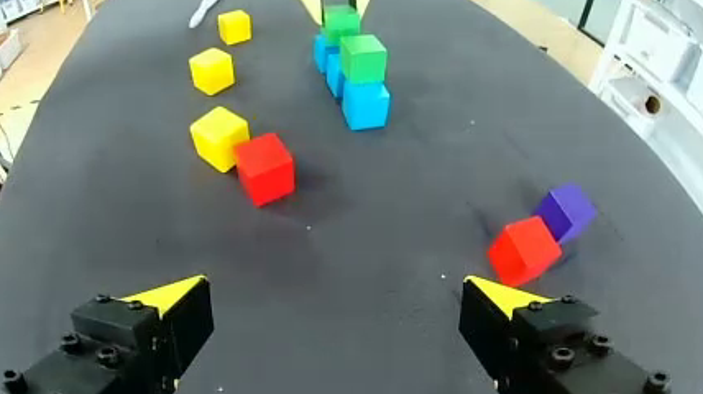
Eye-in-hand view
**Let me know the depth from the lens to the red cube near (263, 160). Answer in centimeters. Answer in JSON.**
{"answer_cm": 20.6}

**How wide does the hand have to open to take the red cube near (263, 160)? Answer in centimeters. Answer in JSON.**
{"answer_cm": 3.4}

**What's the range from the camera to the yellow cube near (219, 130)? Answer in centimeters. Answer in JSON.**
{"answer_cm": 22.2}

